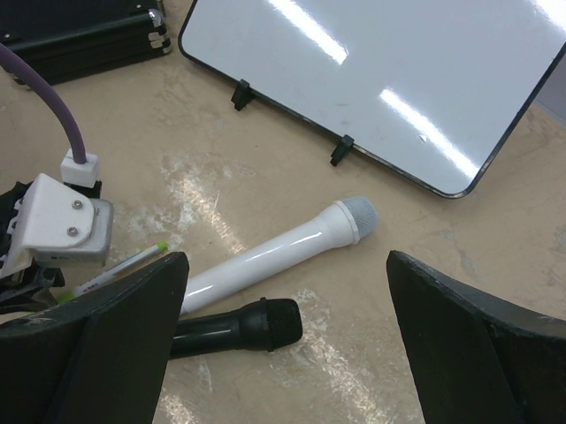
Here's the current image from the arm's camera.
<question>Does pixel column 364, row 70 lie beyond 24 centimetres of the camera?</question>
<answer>yes</answer>
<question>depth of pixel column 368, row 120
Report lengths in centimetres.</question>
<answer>39.8 centimetres</answer>
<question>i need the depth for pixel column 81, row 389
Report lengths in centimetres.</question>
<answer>7.6 centimetres</answer>
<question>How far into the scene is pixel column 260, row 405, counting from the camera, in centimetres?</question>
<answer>31.8 centimetres</answer>
